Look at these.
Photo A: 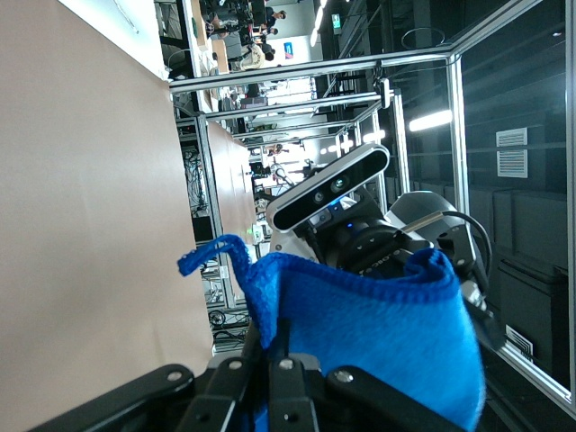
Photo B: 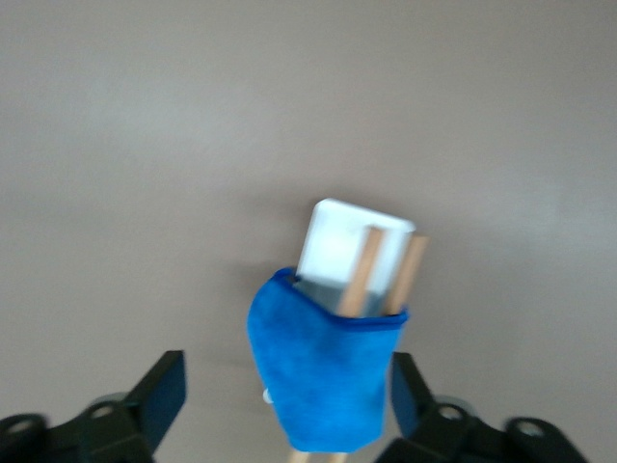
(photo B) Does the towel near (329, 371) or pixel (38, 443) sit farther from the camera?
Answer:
the towel near (329, 371)
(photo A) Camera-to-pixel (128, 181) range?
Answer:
92.4 cm
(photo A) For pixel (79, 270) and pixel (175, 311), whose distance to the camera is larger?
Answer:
pixel (175, 311)
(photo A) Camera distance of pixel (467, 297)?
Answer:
22.6 cm
